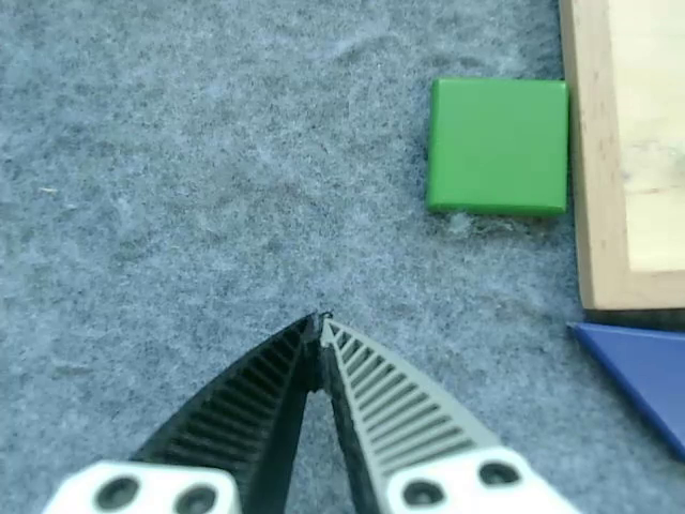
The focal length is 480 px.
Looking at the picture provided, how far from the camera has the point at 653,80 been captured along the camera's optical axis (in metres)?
0.129

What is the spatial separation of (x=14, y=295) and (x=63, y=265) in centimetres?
1.7

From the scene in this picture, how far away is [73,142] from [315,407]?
0.103m

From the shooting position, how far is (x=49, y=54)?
0.144m

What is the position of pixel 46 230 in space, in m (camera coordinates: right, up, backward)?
(-0.085, 0.008, -0.139)

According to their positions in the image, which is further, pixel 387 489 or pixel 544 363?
pixel 544 363

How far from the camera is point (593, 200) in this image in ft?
0.399

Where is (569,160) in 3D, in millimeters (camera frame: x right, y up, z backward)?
(60, 26, -128)

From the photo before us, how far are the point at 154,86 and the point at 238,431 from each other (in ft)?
0.338

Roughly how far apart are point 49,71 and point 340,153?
0.297ft

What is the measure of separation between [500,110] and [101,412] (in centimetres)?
13.4

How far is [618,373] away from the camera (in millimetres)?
118

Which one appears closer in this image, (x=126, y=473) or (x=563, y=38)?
(x=126, y=473)

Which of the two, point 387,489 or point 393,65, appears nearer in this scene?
point 387,489

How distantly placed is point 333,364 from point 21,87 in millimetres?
125

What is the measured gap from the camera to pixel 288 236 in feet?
0.440

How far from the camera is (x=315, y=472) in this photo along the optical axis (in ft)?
0.422

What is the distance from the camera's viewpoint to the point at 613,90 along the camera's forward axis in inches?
4.90

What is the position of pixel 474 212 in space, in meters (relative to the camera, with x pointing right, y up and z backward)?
(0.034, 0.012, -0.126)

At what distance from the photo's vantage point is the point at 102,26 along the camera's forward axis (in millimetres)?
143

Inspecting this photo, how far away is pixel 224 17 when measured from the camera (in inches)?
5.54
